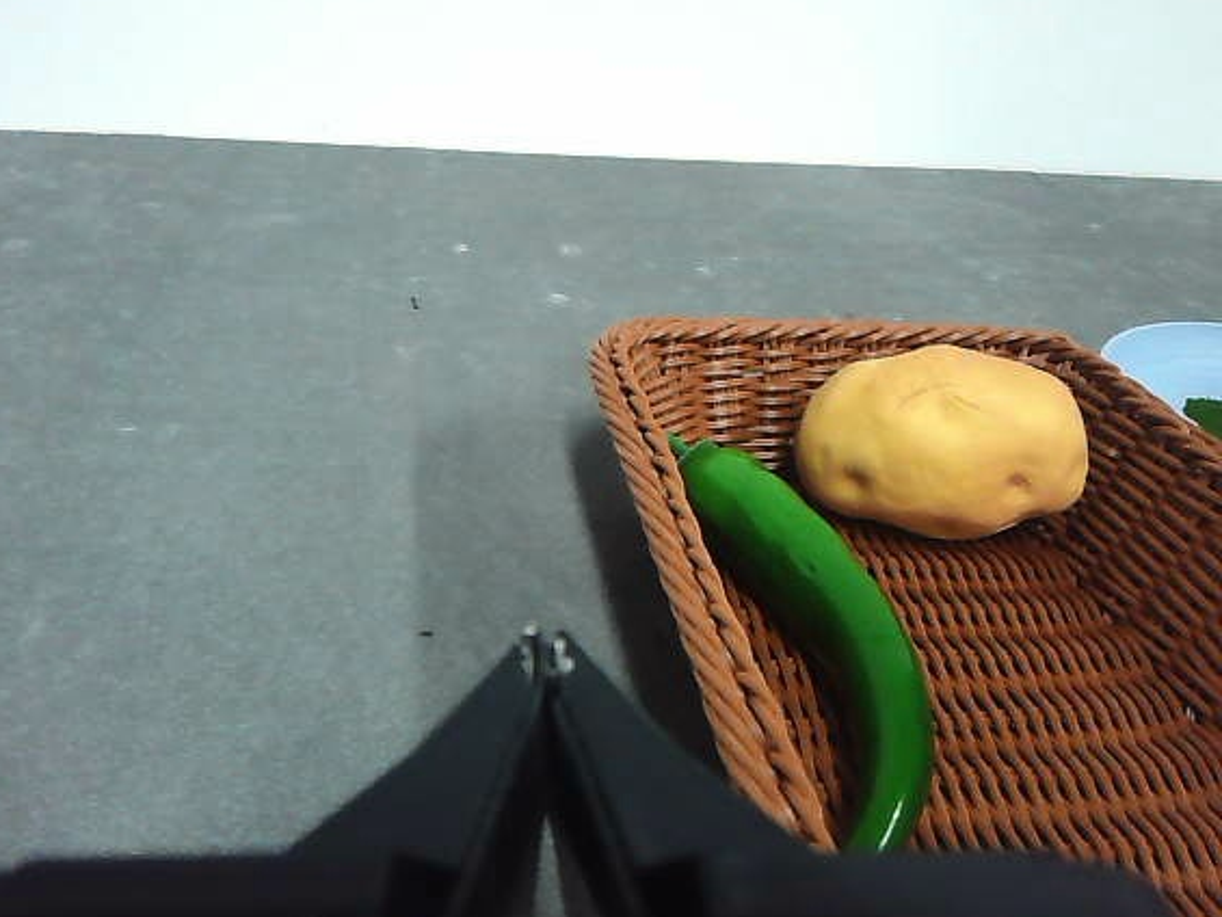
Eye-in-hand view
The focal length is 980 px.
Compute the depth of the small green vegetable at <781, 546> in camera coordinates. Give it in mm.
293
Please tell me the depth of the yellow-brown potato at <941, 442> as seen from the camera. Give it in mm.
311
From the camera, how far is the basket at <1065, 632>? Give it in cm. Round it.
31
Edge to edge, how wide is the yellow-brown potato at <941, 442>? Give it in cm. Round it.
6
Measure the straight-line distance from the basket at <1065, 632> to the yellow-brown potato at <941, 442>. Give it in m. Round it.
0.07
